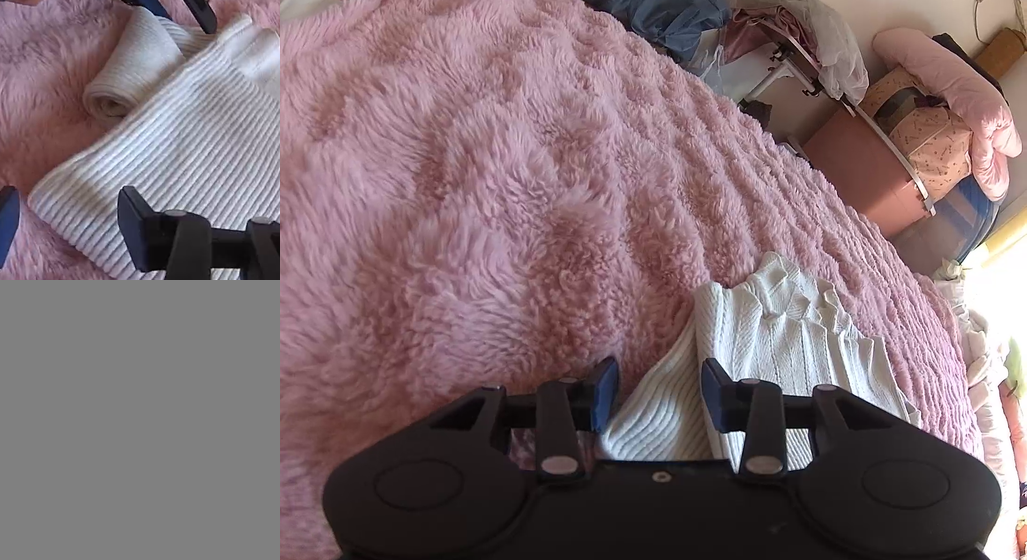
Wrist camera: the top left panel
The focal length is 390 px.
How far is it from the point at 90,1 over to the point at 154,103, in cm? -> 13.5 centimetres
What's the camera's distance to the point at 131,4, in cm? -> 33.4 centimetres
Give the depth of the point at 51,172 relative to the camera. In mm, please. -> 189 millimetres
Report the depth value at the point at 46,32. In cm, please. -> 27.5 centimetres
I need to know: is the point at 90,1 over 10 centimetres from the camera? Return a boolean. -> true
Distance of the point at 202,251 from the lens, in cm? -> 8.1 centimetres
